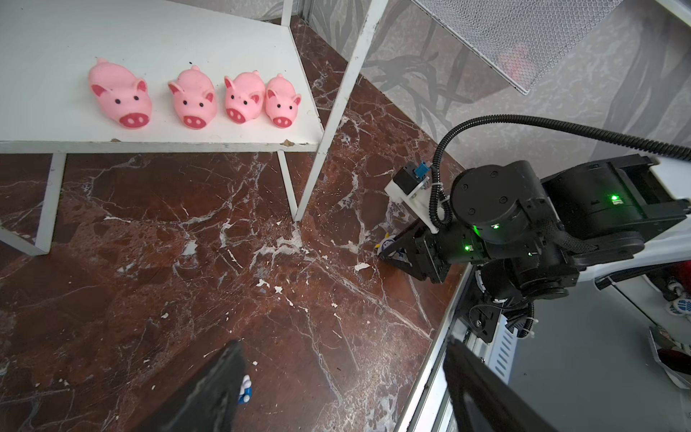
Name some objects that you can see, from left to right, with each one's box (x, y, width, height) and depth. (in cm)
- pink toy pig: [88, 58, 64, 71], 17.5 cm
- pink toy pig: [168, 66, 49, 63], 19.5 cm
- pink toy pig: [225, 71, 41, 52], 21.4 cm
- pink toy pig: [266, 73, 35, 55], 22.8 cm
- white mesh basket: [413, 0, 209, 94], 47.1 cm

